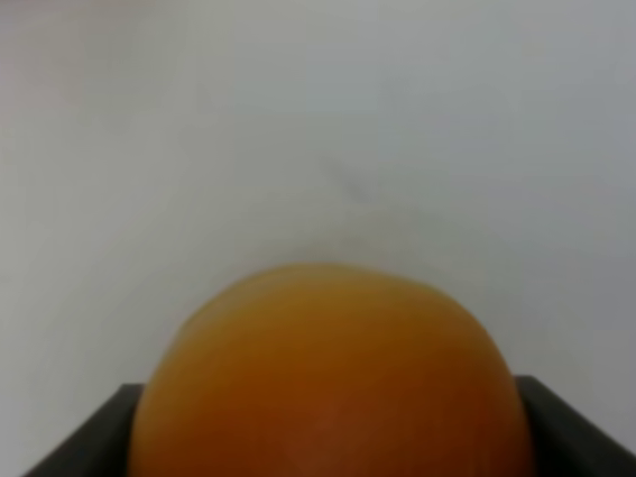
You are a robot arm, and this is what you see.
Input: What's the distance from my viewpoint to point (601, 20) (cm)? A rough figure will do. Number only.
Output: 14
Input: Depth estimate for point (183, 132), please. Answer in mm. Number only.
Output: 133
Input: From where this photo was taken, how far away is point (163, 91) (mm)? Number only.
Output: 130
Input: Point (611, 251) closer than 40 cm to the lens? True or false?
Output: True
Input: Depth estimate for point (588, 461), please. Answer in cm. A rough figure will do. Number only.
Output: 10
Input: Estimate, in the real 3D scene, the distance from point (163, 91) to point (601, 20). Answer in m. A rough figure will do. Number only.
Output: 0.09
